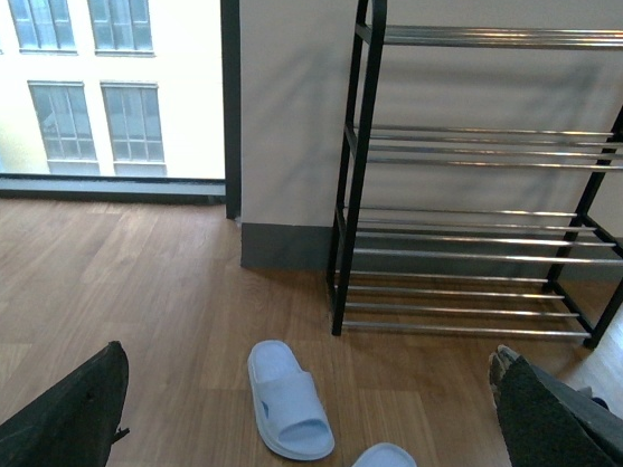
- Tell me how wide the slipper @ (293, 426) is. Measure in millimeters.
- 95 mm
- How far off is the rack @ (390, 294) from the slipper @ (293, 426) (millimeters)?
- 415 mm
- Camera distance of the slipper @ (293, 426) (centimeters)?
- 62.1 cm
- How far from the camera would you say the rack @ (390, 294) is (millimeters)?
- 931 mm
